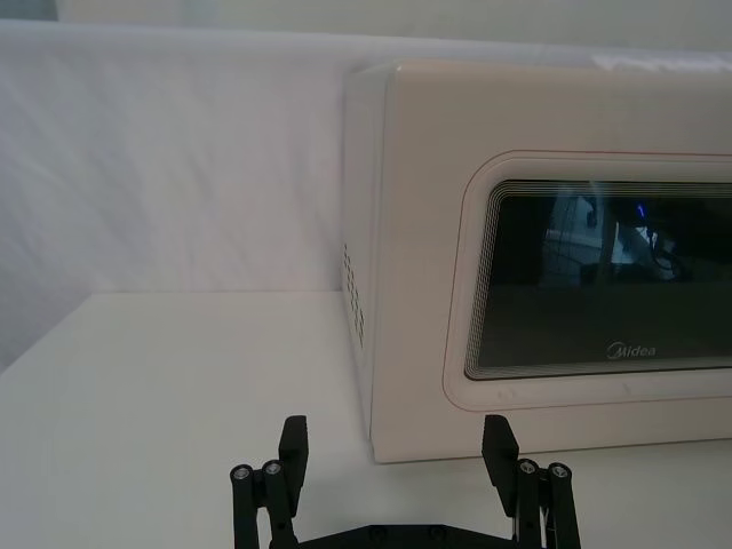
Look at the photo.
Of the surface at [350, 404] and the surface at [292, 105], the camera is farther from the surface at [292, 105].
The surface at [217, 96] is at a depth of 18.3 in.
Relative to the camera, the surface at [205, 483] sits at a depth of 10.9 in.
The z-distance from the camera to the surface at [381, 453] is 11.1 in.
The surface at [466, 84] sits 7.8 in from the camera.
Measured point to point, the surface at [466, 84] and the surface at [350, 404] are 9.8 in apart.
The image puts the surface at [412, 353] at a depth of 10.0 in.
